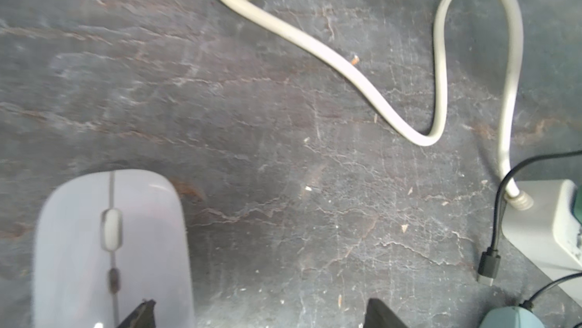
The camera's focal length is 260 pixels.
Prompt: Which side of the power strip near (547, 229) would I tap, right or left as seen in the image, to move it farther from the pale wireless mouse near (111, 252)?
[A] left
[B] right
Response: [A] left

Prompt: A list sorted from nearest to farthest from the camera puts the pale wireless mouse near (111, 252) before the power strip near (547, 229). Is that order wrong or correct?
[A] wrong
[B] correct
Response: [B] correct

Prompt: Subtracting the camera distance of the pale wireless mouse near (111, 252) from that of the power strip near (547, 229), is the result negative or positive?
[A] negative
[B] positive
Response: [B] positive

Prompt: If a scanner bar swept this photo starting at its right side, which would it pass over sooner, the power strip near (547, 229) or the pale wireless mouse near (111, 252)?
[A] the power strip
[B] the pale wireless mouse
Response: [A] the power strip

